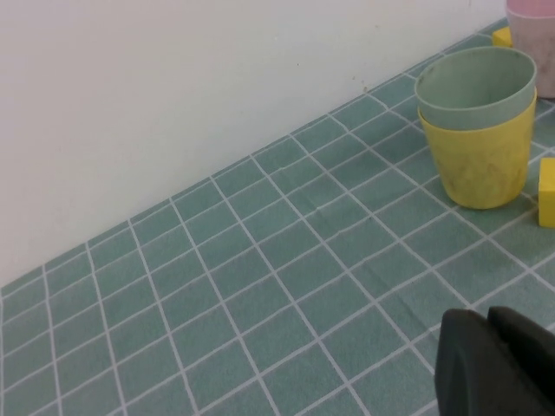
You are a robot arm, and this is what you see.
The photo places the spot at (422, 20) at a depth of 60 cm.
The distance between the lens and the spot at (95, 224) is 57 cm.
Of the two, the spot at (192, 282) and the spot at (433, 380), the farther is the spot at (192, 282).
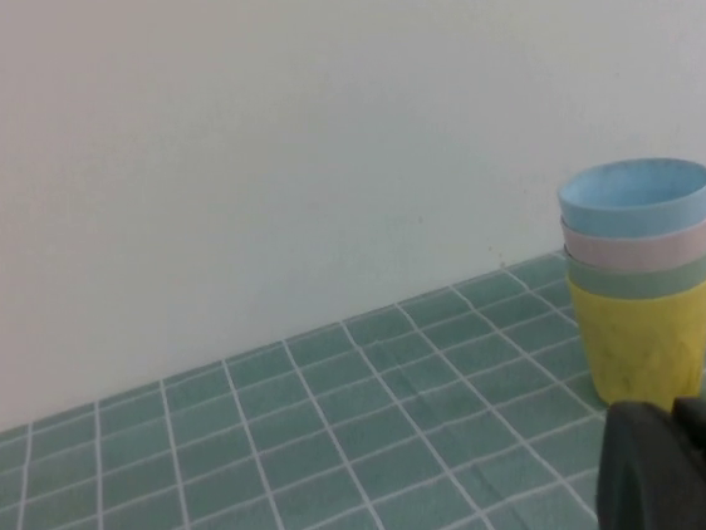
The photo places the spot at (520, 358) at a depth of 54 cm.
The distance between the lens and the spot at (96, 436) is 56 cm.
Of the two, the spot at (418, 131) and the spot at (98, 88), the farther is the spot at (418, 131).
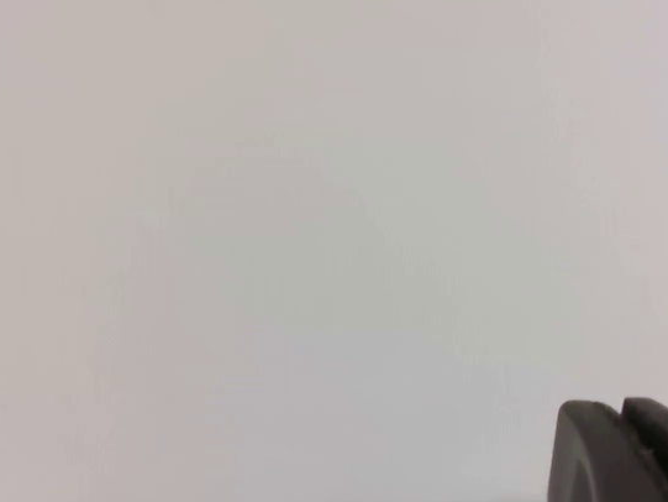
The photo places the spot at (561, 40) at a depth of 57 cm.
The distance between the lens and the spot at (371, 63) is 56 cm.
